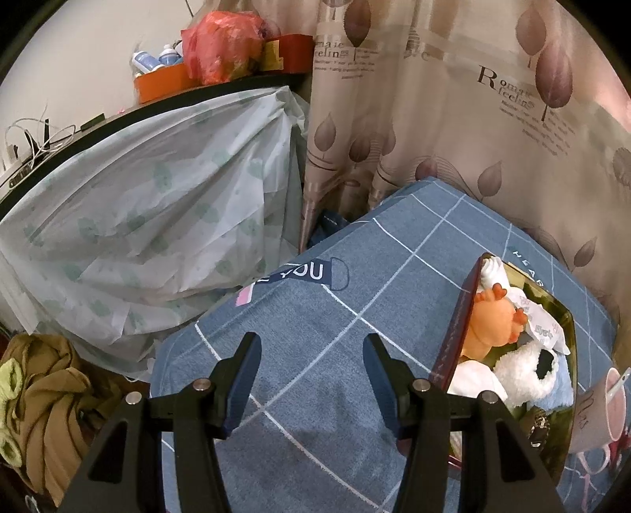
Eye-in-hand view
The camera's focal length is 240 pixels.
### Would you say the white sock seen at 473,379 or the leaf-print curtain seen at 454,118 is farther from the camera? Return JSON.
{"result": "leaf-print curtain"}

### Is the plastic-covered table seen at 138,217 set back farther from the camera than the blue checked cloth seen at 315,336? Return JSON.
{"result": true}

### If I'm looking through this camera, how far away is the point at 167,117? In centimeters, please. Return JSON.
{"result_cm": 35.9}

### the depth at the orange plush toy seen at 492,323? In centimeters, please. Return JSON.
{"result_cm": 16.0}

### What's the camera's distance to the point at 498,380? In centimeters, please. Return JSON.
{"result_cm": 15.5}

### camera to the dark red outer wall seen at 457,328 distance pls
In centimeters, please. Return JSON.
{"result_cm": 18.9}

### Between the blue checked cloth seen at 315,336 and the plastic-covered table seen at 138,217, how far is it? In centimeters, please. Return JSON.
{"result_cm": 47.8}

### Given 60 centimeters, is the point at 395,88 nearer the camera than that? Return JSON.
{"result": true}

